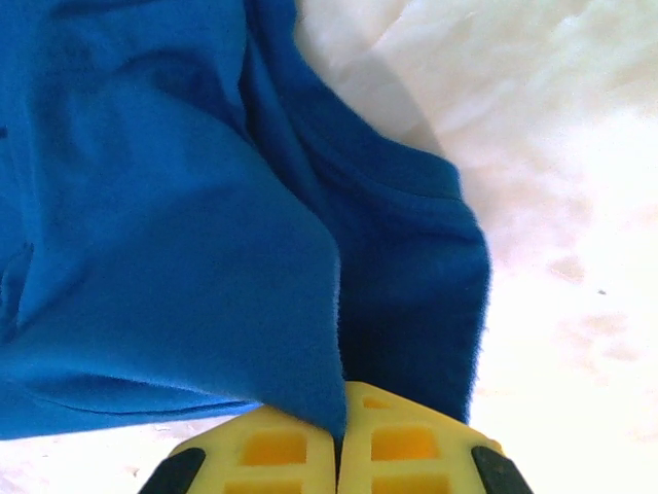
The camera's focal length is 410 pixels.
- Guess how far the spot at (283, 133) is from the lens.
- around 154 millimeters
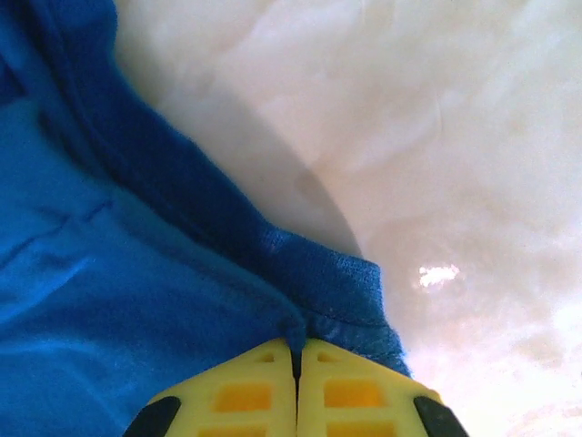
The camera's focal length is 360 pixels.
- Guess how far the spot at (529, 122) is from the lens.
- around 83 millimeters
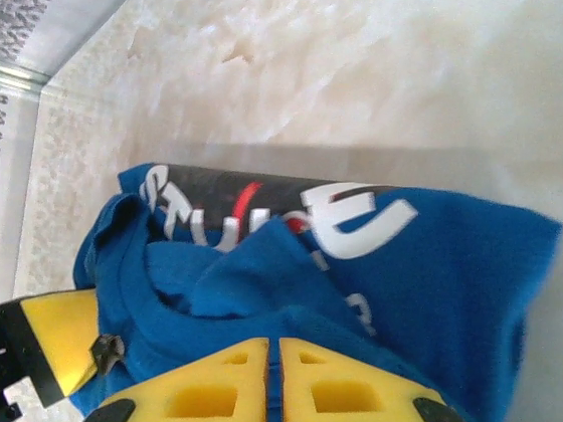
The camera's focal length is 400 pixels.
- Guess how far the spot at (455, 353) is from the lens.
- around 93 millimeters
